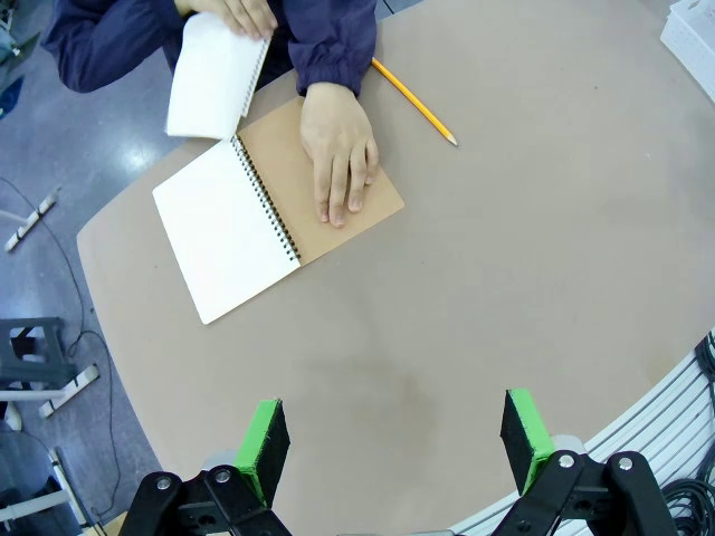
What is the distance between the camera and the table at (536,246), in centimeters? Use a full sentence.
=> The table at (536,246) lies at roughly 41.5 cm from the camera.
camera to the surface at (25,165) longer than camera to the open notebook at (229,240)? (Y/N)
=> Y
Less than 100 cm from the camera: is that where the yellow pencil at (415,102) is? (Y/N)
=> Y
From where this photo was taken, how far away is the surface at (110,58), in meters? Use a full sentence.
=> The range from the camera to the surface at (110,58) is 0.418 m.
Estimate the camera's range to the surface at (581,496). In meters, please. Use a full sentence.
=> From the lens, the surface at (581,496) is about 0.082 m away.
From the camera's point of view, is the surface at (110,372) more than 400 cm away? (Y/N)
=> N
